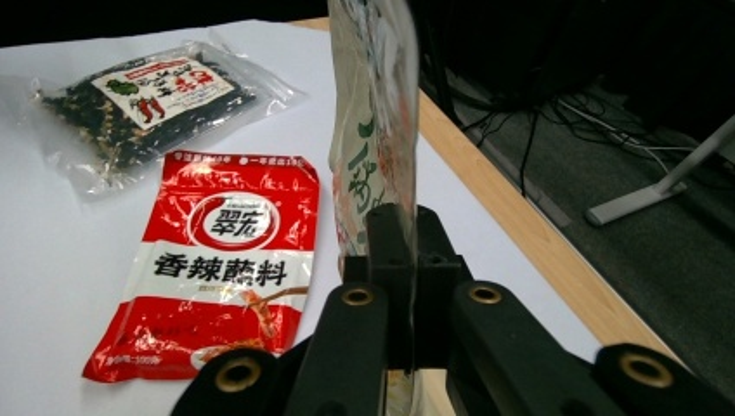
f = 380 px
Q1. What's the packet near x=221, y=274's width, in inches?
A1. 6.1 inches

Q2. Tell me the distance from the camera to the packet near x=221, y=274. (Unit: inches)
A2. 12.8 inches

